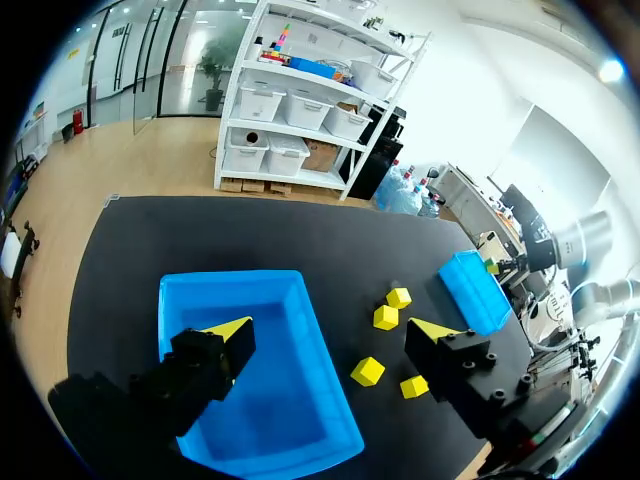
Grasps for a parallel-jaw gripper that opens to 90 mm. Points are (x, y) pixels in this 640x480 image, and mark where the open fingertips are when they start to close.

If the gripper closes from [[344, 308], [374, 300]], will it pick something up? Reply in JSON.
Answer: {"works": false, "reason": "misses"}

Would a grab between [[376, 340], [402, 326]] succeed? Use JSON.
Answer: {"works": false, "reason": "slips"}

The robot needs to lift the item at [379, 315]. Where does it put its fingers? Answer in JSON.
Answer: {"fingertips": [[365, 316], [399, 324]]}

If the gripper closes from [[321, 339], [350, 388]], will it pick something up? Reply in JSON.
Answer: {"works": false, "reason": "slips"}

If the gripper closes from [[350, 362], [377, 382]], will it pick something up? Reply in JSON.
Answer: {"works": true}

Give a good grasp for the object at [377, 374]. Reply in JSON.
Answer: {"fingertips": [[350, 363], [377, 383]]}

